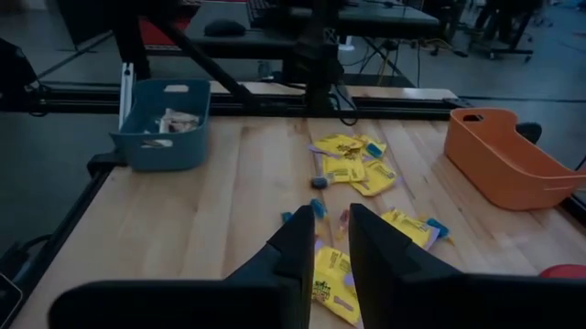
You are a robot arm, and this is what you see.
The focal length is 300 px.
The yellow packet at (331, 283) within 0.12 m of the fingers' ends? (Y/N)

N.

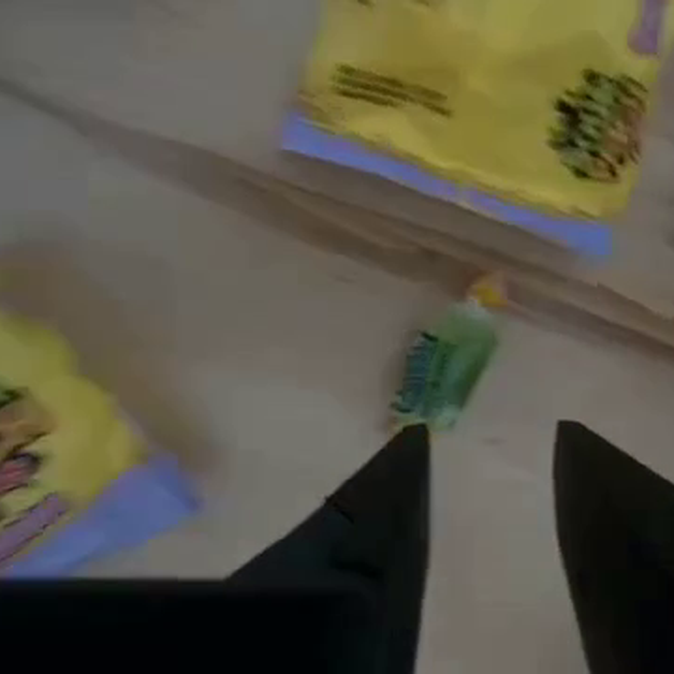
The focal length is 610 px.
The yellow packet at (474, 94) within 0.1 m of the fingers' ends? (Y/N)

Y.

